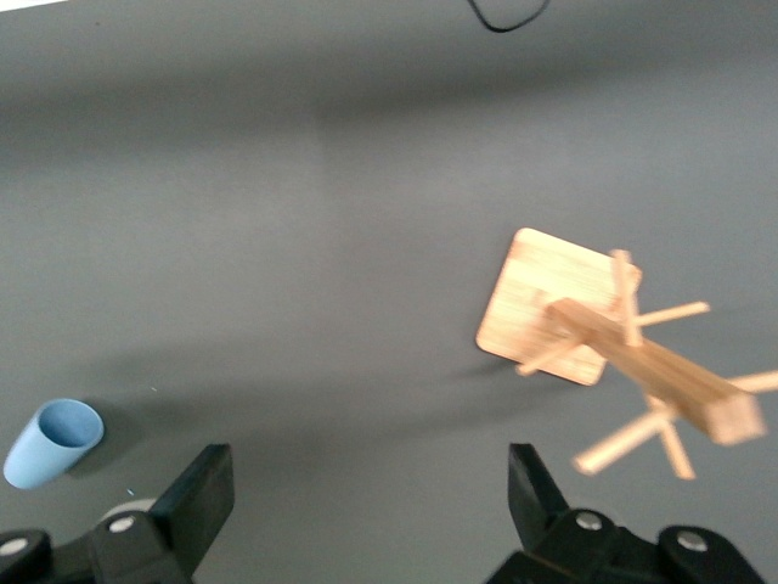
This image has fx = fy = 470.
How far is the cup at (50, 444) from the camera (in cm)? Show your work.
True size ≈ 7.8 cm
Opposite edges: (29, 421), (71, 467)
Apparent size = √((71 − 29)² + (467 − 421)²) = 62 px
Distance from the camera = focal length × true size ÷ apparent size = 470 × 7.8 ÷ 62 = 59.1 cm
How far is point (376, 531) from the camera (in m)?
0.64
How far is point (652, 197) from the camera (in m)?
0.56
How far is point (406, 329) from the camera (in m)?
0.60
